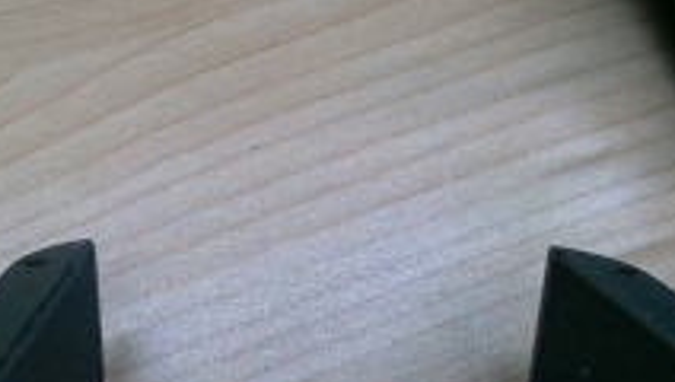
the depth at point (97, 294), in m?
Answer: Close to 0.085 metres.
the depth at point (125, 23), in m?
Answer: Close to 0.143 metres.
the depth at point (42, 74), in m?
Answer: Close to 0.133 metres.
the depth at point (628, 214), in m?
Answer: Close to 0.130 metres.
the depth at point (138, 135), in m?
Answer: Close to 0.128 metres.
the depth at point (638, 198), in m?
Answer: Close to 0.132 metres.
